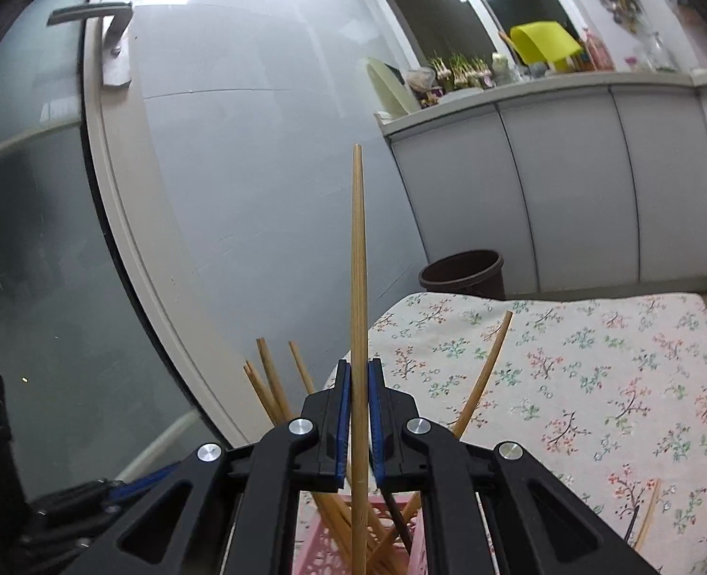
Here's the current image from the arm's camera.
Kindly provide the distance between the spot at (318, 311) and the spot at (599, 284). In centimeters, please. Answer: 92.3 cm
The spot at (128, 452) nearer to the lens than the spot at (321, 445)? Answer: Nope
Along the viewing direction, how far away is the spot at (318, 311) in centimeters? Answer: 63.5 cm
Pick the nearer of the spot at (408, 117) and the spot at (223, 360). Answer: The spot at (223, 360)
What depth does the camera see the spot at (398, 532) at in centimeters? Answer: 12.7 cm
What depth does the camera see the spot at (599, 284) at in centimeters? Answer: 74.7 cm
